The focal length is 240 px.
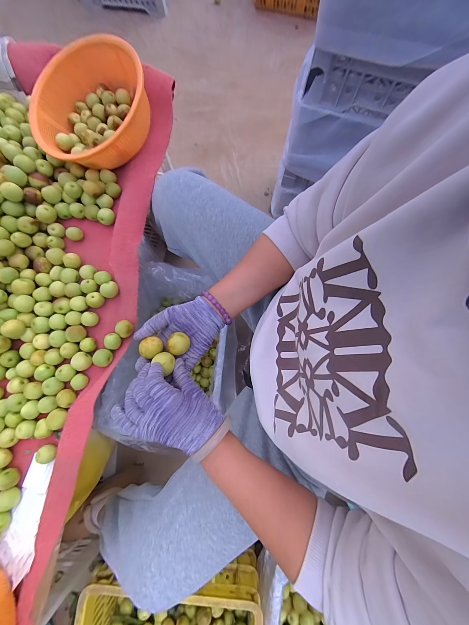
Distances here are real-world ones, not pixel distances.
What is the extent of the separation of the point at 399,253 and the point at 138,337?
0.337 meters

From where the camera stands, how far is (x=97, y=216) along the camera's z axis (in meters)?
0.517

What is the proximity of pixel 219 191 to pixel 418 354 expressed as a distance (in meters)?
0.413

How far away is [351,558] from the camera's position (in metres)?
0.247

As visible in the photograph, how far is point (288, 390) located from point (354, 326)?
128mm

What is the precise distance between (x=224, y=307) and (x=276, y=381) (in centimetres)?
14.2

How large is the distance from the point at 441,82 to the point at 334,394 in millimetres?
245

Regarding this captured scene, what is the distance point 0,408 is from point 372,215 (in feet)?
2.146

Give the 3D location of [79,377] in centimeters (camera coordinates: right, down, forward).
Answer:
(-29.5, 12.3, 47.3)

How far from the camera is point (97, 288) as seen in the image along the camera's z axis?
0.506m

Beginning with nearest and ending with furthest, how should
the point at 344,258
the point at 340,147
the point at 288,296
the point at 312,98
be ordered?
the point at 344,258 → the point at 288,296 → the point at 312,98 → the point at 340,147

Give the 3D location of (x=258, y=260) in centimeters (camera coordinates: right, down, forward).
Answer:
(4.0, -8.4, 38.5)

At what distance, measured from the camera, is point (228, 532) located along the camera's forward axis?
0.375 meters

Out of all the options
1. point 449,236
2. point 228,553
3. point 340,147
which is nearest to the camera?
point 449,236

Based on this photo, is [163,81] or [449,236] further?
[163,81]

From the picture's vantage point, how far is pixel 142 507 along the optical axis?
46.0 cm

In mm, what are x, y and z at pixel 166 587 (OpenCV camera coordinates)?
(-97, 395, 355)

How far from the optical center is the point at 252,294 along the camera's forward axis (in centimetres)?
38.8

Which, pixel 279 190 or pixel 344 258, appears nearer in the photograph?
pixel 344 258

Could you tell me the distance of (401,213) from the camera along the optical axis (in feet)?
0.542

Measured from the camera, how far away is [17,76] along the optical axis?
53.5 cm

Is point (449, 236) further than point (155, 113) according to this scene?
No

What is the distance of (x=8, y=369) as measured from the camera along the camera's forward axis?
48.0cm
